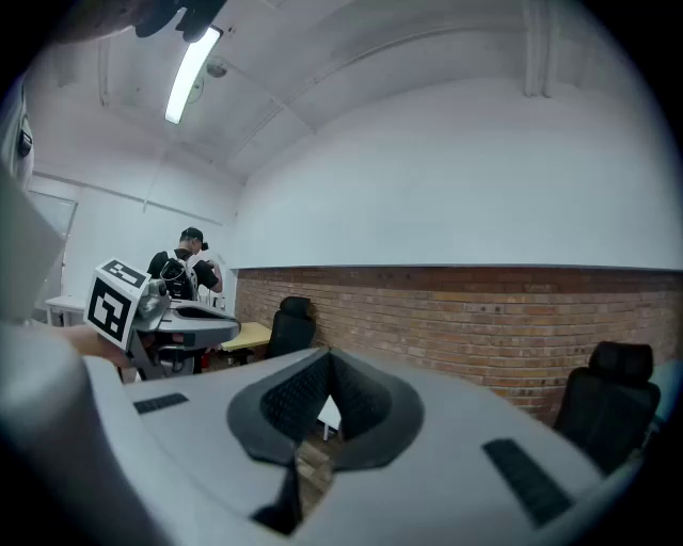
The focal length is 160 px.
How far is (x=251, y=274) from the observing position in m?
2.000

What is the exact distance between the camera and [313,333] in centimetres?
112.2

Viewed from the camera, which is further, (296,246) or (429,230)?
(296,246)

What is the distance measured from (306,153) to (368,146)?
764 millimetres

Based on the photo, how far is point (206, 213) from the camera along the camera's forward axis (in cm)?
192.2

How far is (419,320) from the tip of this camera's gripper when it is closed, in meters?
0.929

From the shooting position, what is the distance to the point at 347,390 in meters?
0.084

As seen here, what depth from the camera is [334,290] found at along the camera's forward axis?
1233 millimetres

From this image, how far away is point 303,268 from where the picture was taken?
4.752 ft

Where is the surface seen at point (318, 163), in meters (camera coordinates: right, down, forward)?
(-0.207, -1.006, 1.330)

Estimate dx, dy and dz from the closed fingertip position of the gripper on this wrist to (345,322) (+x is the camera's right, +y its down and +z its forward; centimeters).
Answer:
(3.9, 31.8, 103.6)

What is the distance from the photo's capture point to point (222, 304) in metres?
1.898

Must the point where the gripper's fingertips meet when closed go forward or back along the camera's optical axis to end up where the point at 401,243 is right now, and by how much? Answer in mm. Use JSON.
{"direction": "forward", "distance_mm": 753}

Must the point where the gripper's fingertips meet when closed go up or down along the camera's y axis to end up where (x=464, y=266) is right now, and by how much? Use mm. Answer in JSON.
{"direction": "up", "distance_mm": 82}

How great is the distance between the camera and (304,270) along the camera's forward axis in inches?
56.51

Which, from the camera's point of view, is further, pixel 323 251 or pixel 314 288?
pixel 314 288

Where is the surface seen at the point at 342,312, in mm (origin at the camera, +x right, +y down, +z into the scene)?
(9, 306, 1170)

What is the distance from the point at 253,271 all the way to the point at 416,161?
2.106 m

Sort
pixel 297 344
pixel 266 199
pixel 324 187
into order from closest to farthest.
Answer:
pixel 297 344, pixel 324 187, pixel 266 199

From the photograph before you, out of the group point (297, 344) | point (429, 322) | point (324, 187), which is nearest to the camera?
point (429, 322)

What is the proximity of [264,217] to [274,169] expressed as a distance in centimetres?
69.8

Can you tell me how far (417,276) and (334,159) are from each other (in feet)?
3.829

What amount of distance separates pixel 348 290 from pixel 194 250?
1238 mm

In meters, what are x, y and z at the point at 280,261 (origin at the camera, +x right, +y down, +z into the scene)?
(-0.561, -0.092, 1.434)

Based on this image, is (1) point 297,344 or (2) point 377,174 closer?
(2) point 377,174

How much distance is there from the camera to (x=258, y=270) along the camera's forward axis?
1.898 m

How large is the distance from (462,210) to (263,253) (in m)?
1.742
